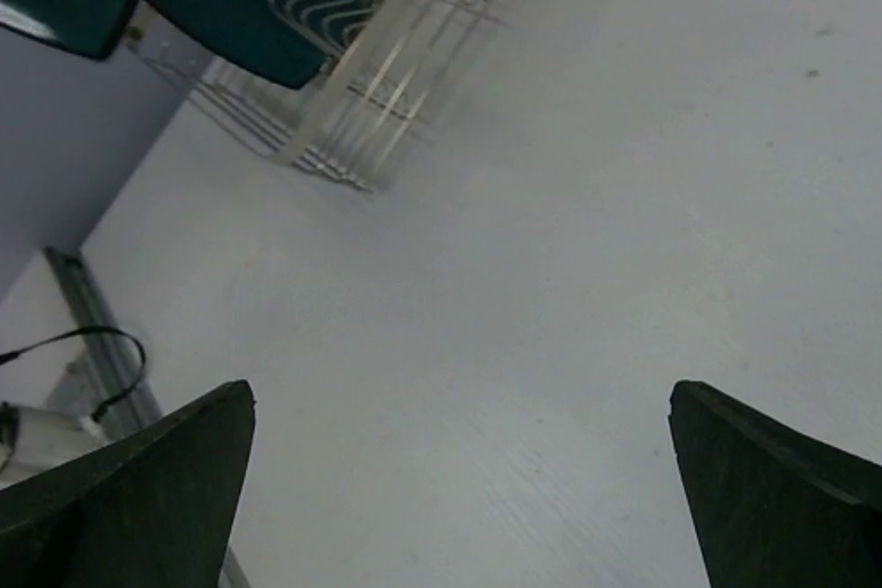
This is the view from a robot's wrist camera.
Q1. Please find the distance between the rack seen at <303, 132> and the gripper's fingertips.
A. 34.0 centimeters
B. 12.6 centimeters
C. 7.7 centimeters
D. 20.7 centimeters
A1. A.

